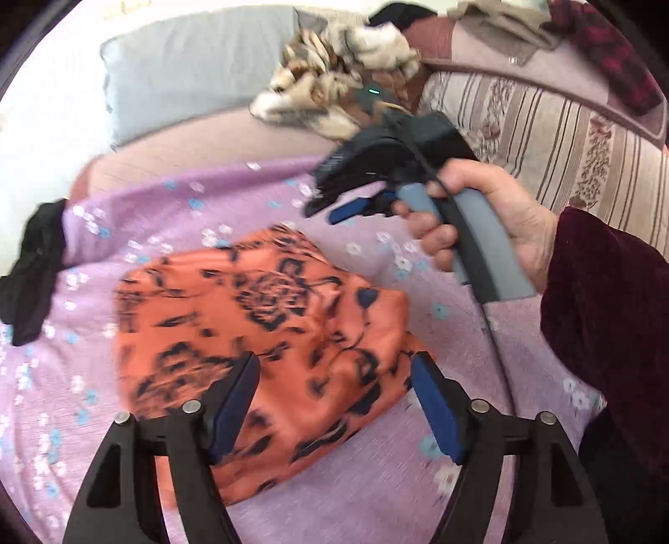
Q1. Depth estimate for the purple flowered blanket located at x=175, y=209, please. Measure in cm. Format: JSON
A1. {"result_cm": 42.6}

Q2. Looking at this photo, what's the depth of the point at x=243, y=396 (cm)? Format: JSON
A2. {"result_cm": 8.7}

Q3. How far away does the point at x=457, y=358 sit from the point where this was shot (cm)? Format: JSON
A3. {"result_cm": 22.8}

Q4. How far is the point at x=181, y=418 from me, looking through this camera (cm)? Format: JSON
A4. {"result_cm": 6.3}

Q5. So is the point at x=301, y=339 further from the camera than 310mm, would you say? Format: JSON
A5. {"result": false}

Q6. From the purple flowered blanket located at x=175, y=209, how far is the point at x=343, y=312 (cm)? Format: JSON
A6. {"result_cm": 42.9}

